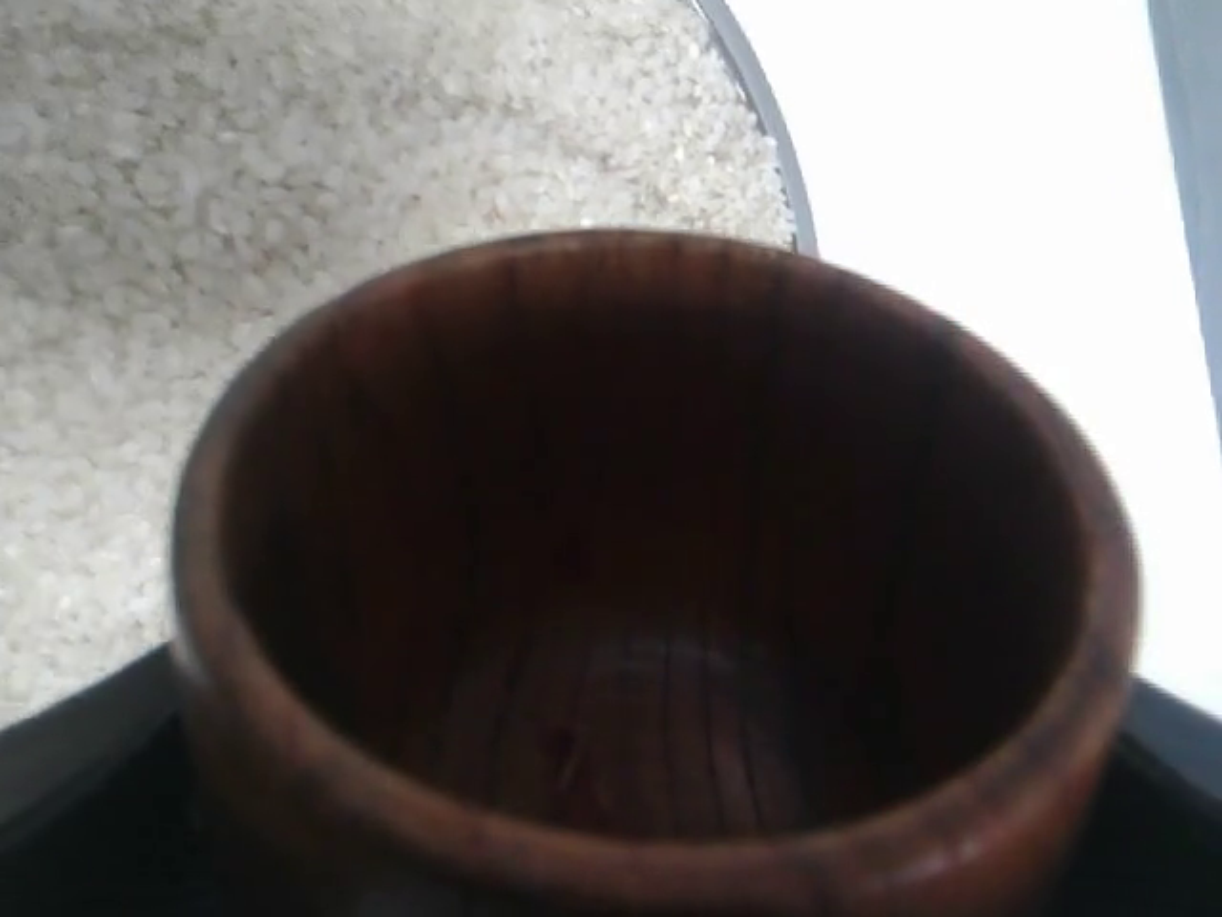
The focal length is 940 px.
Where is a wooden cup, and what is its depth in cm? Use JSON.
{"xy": [650, 572], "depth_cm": 12.4}
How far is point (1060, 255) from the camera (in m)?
0.328
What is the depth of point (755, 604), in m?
0.122
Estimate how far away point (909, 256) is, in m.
0.298
